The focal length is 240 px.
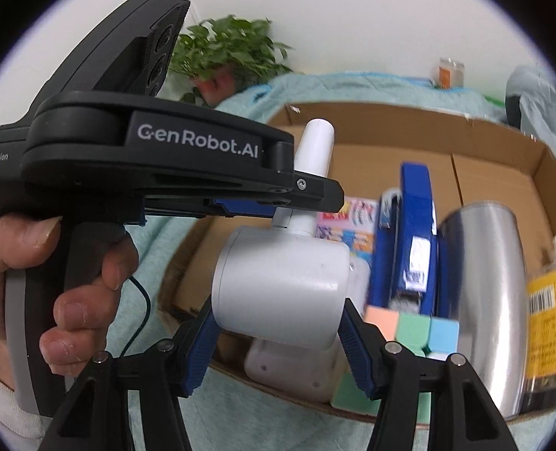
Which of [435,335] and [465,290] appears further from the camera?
[465,290]

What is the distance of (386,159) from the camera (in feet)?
0.975

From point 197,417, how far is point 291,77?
765 mm

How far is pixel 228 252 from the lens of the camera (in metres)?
0.105

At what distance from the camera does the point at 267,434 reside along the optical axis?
0.420 ft

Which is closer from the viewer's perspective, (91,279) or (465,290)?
(91,279)

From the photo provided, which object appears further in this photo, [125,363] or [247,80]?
[247,80]

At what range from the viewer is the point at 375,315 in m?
0.103

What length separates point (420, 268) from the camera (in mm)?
124

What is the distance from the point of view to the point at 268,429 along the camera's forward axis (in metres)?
0.131

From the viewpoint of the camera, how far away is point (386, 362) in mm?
64

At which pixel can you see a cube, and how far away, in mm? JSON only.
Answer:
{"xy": [414, 330], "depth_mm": 89}

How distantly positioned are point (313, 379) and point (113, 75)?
0.184 meters

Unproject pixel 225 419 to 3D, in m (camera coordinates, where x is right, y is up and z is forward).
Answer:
(-0.045, -0.161, 0.141)

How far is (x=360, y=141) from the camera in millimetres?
329

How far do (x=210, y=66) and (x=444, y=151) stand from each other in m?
0.625

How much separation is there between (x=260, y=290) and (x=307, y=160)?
8.4 cm

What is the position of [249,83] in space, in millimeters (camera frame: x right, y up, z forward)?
(-98, 483, 684)
